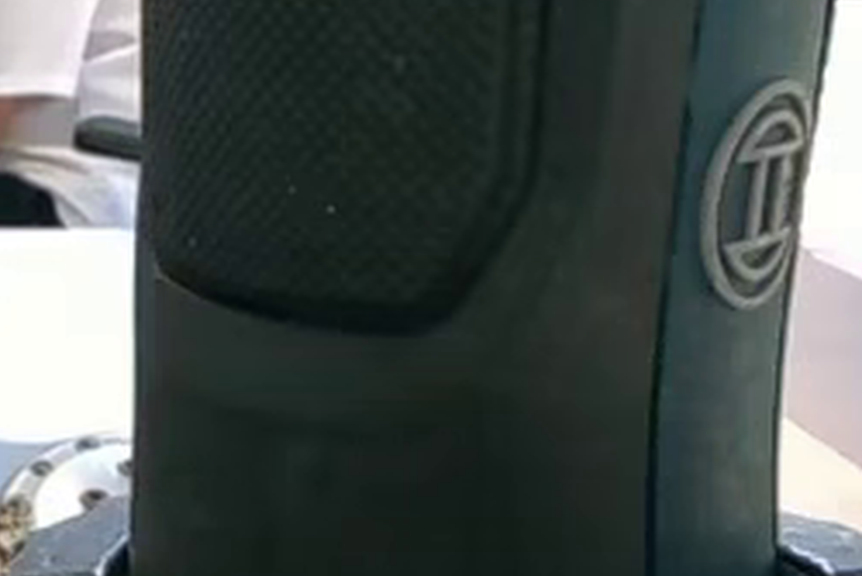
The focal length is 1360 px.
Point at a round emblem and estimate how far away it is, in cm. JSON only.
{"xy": [749, 194], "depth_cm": 6.4}
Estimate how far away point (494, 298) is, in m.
0.062
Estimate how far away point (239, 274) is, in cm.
6.6
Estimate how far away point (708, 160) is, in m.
0.062
